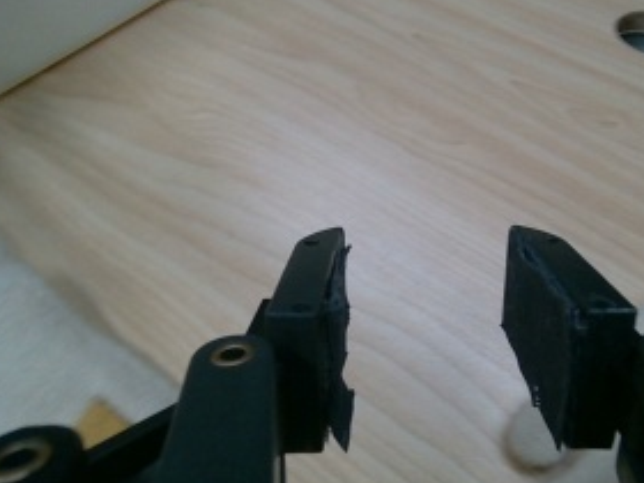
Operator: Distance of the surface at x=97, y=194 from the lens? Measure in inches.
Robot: 10.9 in
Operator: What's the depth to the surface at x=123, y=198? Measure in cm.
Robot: 27.2 cm
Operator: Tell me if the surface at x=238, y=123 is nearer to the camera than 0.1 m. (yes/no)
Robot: No
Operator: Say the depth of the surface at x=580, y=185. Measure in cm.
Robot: 24.1 cm
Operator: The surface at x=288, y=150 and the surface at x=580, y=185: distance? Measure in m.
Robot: 0.155 m
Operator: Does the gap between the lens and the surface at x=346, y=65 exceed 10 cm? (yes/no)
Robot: Yes
